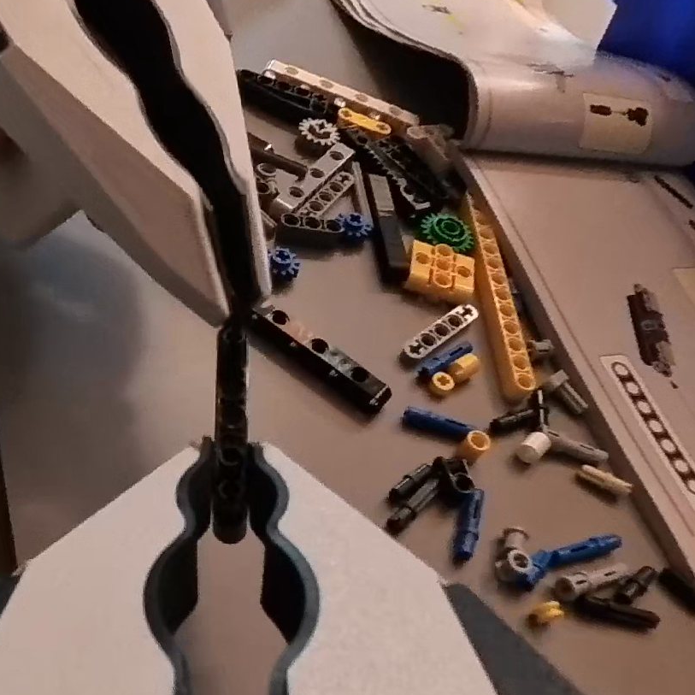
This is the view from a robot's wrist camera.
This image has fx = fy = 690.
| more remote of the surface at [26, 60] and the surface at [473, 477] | The surface at [473, 477]. |
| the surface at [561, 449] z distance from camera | 23.8 cm. |
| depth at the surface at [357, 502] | 20.2 cm. |
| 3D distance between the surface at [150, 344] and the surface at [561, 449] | 13.8 cm. |
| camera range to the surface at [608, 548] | 21.5 cm. |
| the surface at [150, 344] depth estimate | 21.7 cm. |
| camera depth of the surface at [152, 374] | 20.9 cm. |
